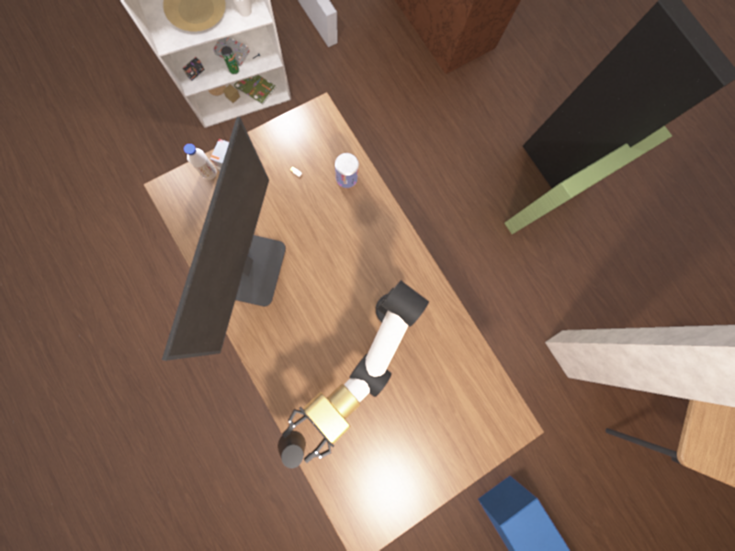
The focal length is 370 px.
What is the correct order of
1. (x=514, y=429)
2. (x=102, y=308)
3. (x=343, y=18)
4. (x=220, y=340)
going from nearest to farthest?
1. (x=220, y=340)
2. (x=514, y=429)
3. (x=102, y=308)
4. (x=343, y=18)

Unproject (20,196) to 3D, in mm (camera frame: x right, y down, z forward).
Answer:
(-1850, -424, 1985)

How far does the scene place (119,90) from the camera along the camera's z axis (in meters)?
2.12

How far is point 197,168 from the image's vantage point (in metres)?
1.16

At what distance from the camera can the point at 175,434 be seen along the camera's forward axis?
6.042 ft

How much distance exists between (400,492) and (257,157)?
1055 mm

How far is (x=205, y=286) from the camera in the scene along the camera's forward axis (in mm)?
835

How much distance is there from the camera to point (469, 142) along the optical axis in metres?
2.21

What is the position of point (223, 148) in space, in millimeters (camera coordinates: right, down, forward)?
(-435, -385, 1126)

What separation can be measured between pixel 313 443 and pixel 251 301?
476mm

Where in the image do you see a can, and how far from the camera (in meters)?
[346, 170], 1.166 meters

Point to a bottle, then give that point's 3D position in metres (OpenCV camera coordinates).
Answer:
(200, 162), at (-0.508, -0.346, 1.135)

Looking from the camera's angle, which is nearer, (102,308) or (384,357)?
(384,357)

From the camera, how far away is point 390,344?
93.4cm

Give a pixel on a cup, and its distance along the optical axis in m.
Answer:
[291,449], 0.894 m

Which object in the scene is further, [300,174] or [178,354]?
[300,174]

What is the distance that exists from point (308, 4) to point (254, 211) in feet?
5.87

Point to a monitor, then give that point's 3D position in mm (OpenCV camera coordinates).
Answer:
[227, 255], at (-350, -49, 930)

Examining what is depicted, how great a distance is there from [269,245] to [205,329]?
15.61 inches

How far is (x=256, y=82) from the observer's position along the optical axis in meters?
2.16

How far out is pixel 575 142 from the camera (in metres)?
1.87
